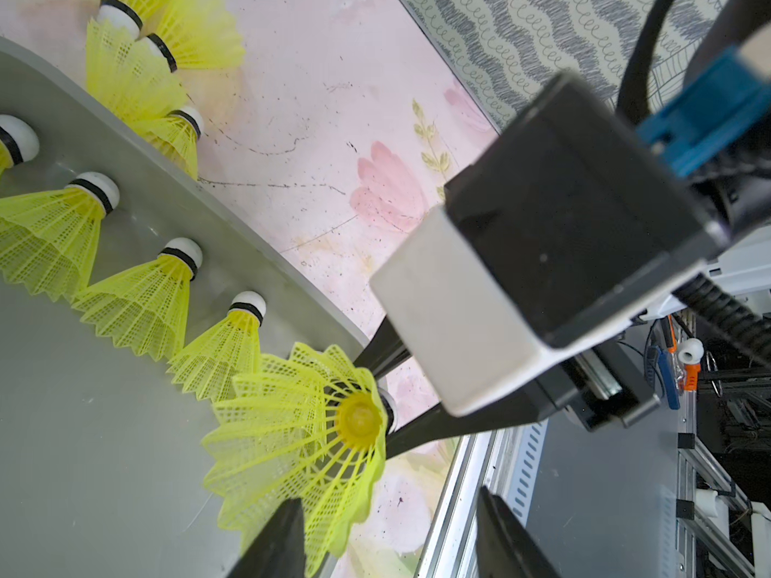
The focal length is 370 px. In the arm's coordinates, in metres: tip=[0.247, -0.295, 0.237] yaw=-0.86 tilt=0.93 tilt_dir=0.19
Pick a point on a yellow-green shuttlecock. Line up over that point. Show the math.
Yellow-green shuttlecock: pixel (132, 294)
Where the gripper would land: (339, 502)
Error right in the image ≈ -0.073 m
Error up in the image ≈ 0.093 m
Image right, in the arm's axes = (cos(yaw), sin(yaw)) = (cos(-0.86), sin(-0.86)) = (0.652, -0.758)
Image up, in the arm's axes = (-sin(yaw), cos(yaw)) = (0.758, 0.652)
Move = error right × image right + error up × image up = -0.073 × (0.652, -0.758) + 0.093 × (0.758, 0.652) = (0.023, 0.116) m
Target = tip + move = (0.247, -0.295) + (0.023, 0.116) = (0.270, -0.179) m
Length of the move = √(0.023² + 0.116²) = 0.118 m
Lined up already (within 0.02 m)? 0.118 ≥ 0.02, so no
